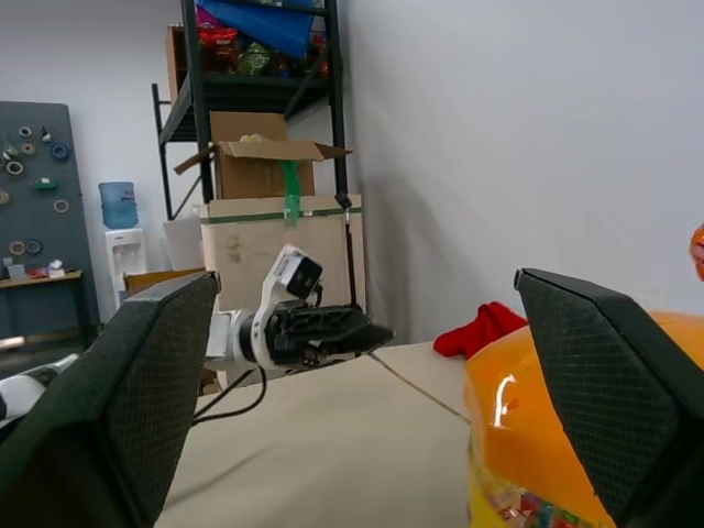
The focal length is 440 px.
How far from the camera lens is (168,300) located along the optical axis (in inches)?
3.03

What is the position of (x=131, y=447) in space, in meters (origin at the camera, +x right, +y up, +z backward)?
(-0.030, -0.027, -0.061)

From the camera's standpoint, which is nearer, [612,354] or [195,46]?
[612,354]

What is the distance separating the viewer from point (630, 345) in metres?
0.065

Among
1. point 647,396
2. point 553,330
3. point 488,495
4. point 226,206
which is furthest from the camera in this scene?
point 226,206

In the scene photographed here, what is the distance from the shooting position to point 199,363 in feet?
0.294

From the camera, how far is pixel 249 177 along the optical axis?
3.618 feet

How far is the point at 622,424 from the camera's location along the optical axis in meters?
0.066

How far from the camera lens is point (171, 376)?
2.94 inches

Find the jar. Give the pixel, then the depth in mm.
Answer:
(502, 400), 179 mm

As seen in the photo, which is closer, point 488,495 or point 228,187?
point 488,495

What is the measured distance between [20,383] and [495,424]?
1.350 ft

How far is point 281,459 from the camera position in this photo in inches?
18.48

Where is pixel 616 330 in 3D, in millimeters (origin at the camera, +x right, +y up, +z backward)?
(43, -11, -68)

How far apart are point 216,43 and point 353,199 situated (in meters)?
0.788

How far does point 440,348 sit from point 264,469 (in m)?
0.363

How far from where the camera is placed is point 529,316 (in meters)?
0.099

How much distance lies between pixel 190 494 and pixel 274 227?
745mm
